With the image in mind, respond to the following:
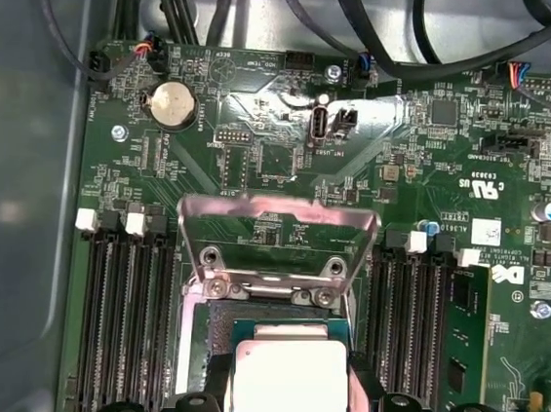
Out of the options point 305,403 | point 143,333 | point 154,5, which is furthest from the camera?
point 154,5

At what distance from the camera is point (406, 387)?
0.548 feet

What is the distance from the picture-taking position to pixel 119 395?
0.166m

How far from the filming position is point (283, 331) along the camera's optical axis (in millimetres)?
153

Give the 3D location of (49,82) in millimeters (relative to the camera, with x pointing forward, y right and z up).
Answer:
(148, -88, 48)

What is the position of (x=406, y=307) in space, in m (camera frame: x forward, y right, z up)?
(0.168, 0.057, -0.044)

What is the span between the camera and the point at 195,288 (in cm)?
16.8

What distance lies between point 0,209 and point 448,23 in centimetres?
21.1

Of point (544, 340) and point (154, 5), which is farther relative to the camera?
point (154, 5)

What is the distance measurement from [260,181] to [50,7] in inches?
4.08

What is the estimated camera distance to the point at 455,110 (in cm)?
17.7

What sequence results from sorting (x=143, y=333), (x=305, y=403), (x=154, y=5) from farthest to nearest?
1. (x=154, y=5)
2. (x=143, y=333)
3. (x=305, y=403)

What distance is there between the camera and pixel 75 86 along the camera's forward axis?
0.547 ft

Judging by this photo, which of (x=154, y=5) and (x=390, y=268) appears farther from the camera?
(x=154, y=5)

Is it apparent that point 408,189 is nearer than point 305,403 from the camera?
No

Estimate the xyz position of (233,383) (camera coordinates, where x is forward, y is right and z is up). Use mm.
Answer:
(146, -16, -68)

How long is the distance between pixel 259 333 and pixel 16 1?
0.145 m

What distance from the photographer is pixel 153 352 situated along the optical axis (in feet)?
0.547

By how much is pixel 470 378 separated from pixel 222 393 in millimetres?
94

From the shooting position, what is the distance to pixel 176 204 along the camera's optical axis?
17.3 centimetres

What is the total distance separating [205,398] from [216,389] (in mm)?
13

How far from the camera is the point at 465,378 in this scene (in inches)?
5.83

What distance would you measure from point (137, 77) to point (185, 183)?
0.177 feet
